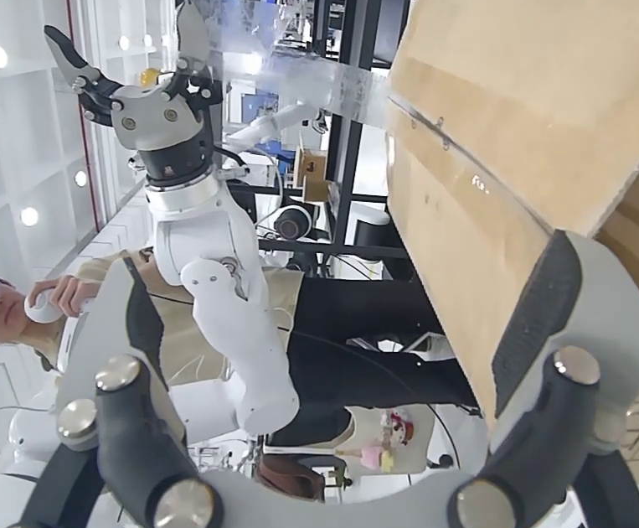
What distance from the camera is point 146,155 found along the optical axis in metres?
0.378

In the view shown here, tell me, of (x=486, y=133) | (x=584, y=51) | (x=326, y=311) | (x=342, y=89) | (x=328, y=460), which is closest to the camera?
(x=584, y=51)

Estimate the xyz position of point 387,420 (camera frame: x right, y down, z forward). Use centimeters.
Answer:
(20.6, 47.2, 126.9)

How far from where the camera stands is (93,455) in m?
0.082

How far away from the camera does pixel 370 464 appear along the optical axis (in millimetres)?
1305

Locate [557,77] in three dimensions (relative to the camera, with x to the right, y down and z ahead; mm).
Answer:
(93, -71, 141)

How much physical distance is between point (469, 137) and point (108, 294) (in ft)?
0.591

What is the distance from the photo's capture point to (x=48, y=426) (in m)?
0.543

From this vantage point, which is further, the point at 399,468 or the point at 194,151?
the point at 399,468

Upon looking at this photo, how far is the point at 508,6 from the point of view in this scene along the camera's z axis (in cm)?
17.9

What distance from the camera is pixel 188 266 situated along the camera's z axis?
1.412ft

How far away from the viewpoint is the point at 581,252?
8.2 centimetres

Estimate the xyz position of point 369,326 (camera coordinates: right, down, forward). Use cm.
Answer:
(12.2, 15.5, 100.0)

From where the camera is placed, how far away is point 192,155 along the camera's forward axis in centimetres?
38.1

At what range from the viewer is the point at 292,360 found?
94.1 cm

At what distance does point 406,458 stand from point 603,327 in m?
1.378

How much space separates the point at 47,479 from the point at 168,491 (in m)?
0.031

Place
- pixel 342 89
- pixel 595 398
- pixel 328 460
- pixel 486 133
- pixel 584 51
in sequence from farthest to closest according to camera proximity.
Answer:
1. pixel 328 460
2. pixel 342 89
3. pixel 486 133
4. pixel 584 51
5. pixel 595 398

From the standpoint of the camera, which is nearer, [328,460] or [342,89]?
[342,89]

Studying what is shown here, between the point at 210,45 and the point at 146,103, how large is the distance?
0.075 meters

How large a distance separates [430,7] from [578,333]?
0.305 m

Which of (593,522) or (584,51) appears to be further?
(584,51)

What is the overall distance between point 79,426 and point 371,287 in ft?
3.136
